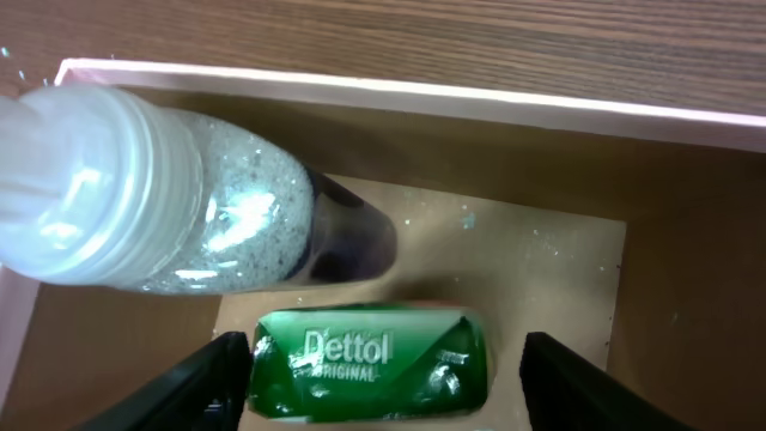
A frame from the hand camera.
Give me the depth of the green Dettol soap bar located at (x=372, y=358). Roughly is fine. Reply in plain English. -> Approximately 3 inches.
